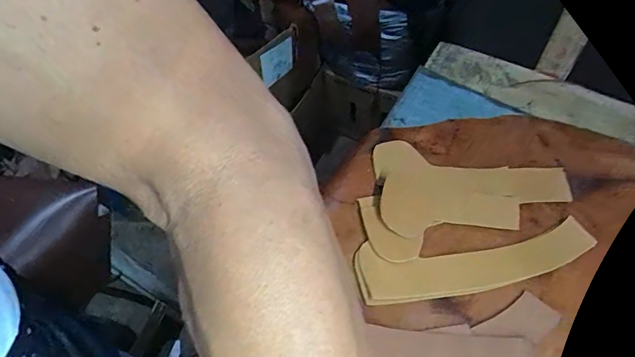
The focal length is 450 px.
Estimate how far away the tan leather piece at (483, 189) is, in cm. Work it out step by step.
Opposite edges: (379, 204), (570, 190)
Actual size: about 18.8 cm
Size in pixels = sqrt((570 - 379)^2 + (204 - 190)^2) = 192 px
Depth = focal length * actual size / size in pixels = 450 * 18.8 / 192 = 44.1 cm
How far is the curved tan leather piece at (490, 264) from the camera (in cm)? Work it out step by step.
Opposite edges: (356, 276), (595, 245)
Actual size: about 21.3 cm
Size in pixels = sqrt((595 - 356)^2 + (276 - 245)^2) = 241 px
Depth = focal length * actual size / size in pixels = 450 * 21.3 / 241 = 39.8 cm
